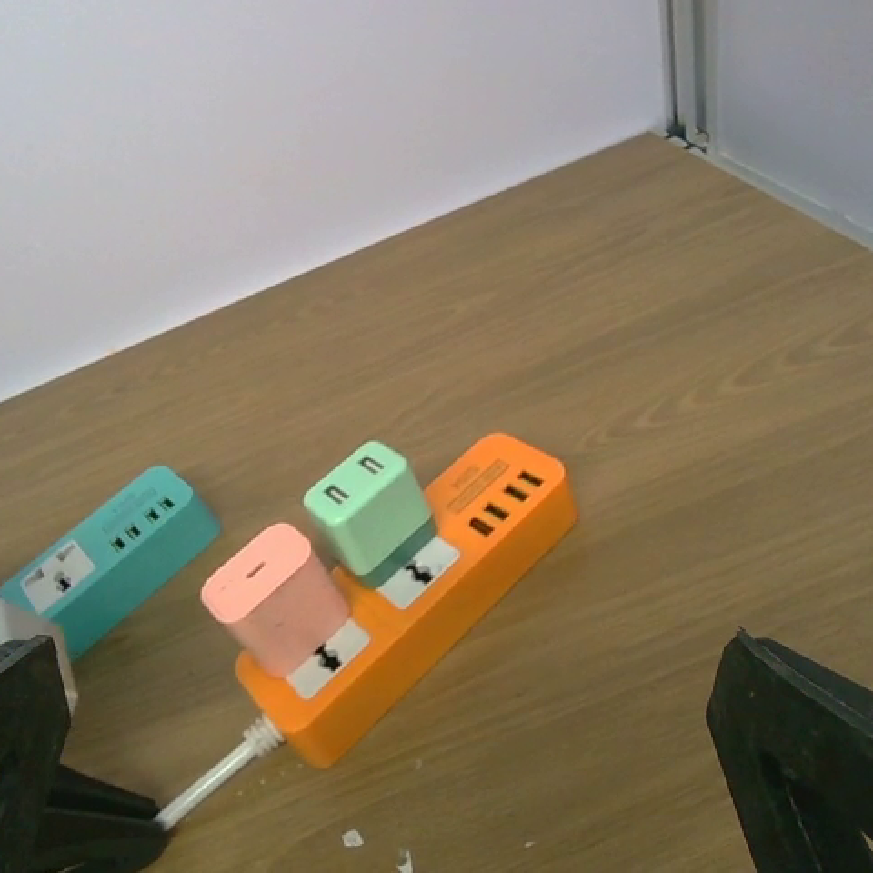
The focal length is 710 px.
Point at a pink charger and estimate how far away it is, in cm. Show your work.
Pixel: (271, 595)
Endpoints: (238, 553), (321, 642)
Size in the image = sqrt((321 - 238)^2 + (642 - 553)^2) = 122 px
Real size: about 4.7 cm
Depth = focal length * real size / size in the image = 710 * 4.7 / 122 = 27.4 cm
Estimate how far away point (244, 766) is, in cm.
28.5
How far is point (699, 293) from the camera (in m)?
0.41
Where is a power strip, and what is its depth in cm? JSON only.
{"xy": [126, 550], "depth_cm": 35.7}
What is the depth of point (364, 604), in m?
0.28
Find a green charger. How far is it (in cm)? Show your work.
Pixel: (370, 508)
Endpoints: (336, 465), (411, 557)
Size in the image = sqrt((411 - 336)^2 + (557 - 465)^2) = 119 px
Real size: about 4.9 cm
Depth = focal length * real size / size in the image = 710 * 4.9 / 119 = 29.2 cm
